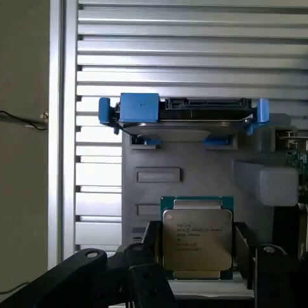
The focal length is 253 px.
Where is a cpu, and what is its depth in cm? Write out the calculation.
Position in the image: (197, 239)
Endpoints: (197, 197), (197, 278)
Size in the image = 278 - 197 = 81 px
Physical size: about 4.5 cm
Depth = focal length * physical size / size in the image = 253 * 4.5 / 81 = 14.1 cm
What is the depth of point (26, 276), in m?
1.161
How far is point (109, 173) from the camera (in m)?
0.328
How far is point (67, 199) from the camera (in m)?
0.330
